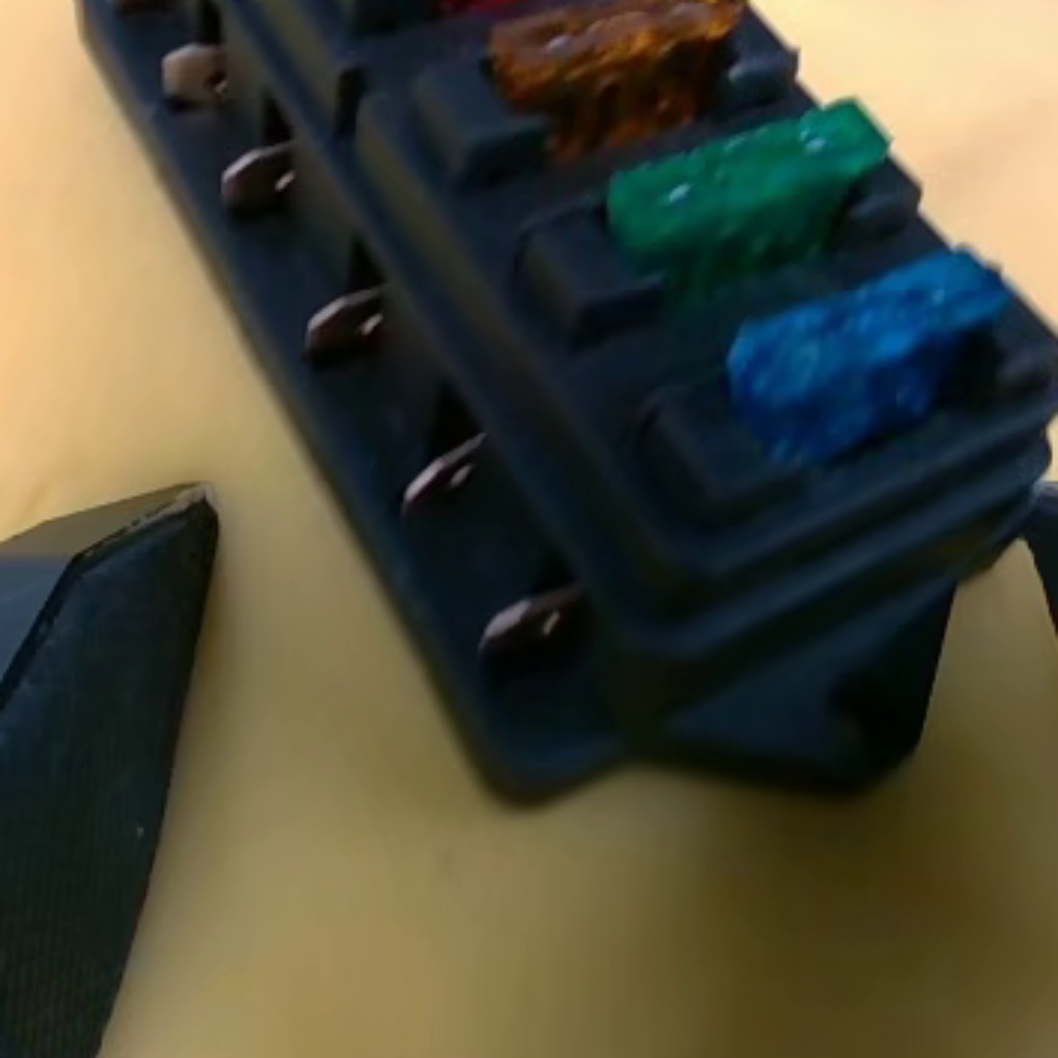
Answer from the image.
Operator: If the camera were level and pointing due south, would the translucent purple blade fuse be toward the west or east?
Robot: west
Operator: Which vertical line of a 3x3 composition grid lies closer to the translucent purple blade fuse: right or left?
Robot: right
